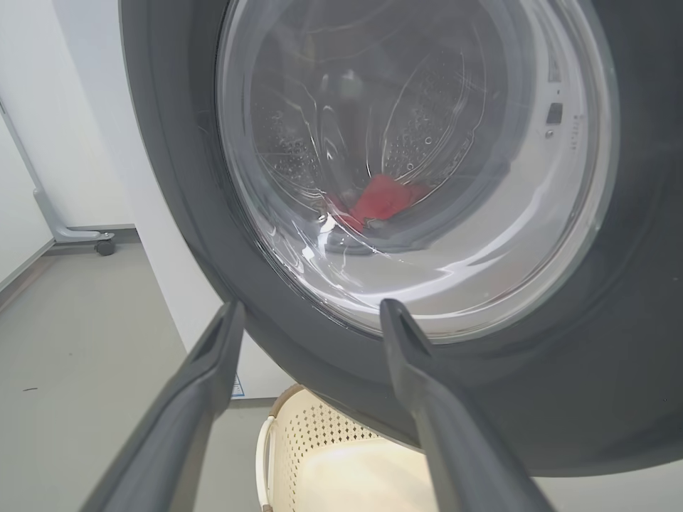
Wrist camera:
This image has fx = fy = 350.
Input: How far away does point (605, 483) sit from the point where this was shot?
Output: About 47 centimeters.
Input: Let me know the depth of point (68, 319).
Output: About 75 centimeters.
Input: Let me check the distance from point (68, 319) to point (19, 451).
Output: About 33 centimeters.
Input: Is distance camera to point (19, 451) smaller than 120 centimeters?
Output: Yes.
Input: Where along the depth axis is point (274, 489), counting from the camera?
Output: About 38 centimeters.
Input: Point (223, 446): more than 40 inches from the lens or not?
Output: No.
